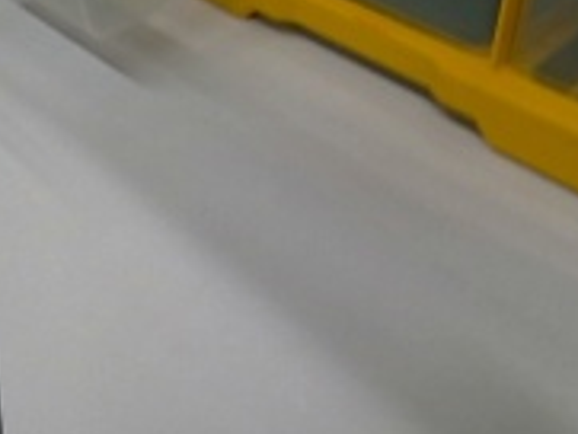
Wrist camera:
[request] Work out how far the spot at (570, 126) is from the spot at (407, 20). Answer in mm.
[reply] 83
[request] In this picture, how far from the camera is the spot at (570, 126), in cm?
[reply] 24.0
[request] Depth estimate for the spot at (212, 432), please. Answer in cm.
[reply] 18.7
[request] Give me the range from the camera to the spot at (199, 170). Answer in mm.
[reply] 266
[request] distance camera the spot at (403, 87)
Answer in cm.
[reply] 29.9
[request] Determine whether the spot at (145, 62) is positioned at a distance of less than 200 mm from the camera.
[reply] No.
